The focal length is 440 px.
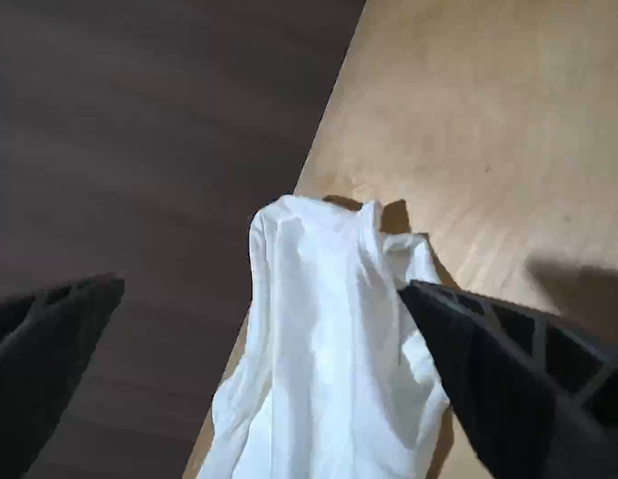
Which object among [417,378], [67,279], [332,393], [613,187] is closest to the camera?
[613,187]

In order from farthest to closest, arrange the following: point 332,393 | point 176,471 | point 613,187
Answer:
point 176,471 > point 332,393 > point 613,187

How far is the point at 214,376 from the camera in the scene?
44.80 inches

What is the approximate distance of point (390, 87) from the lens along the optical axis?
30.1 cm

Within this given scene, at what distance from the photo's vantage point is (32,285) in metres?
0.905

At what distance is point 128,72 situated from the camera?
775mm

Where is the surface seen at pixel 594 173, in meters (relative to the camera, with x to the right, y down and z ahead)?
(0.104, -0.021, 0.155)

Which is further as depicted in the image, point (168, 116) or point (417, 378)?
point (168, 116)

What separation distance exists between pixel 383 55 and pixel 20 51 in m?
0.747

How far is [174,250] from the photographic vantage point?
3.133 ft

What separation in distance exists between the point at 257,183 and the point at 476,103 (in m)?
0.748

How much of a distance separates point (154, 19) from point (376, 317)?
0.755m

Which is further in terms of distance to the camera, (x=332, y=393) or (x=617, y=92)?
(x=332, y=393)

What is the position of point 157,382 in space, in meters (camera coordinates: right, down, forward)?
(-0.371, 0.365, 1.098)

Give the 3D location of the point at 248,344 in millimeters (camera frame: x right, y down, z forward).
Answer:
(-45, 80, 340)

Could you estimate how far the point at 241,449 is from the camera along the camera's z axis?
0.374 metres

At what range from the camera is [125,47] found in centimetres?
75.4

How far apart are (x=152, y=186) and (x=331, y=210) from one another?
26.75 inches

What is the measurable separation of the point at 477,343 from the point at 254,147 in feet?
2.802

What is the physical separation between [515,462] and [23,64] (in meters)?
0.936

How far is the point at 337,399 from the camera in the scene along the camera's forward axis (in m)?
0.272

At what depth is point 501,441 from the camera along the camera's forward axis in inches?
3.20

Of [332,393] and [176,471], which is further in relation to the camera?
[176,471]
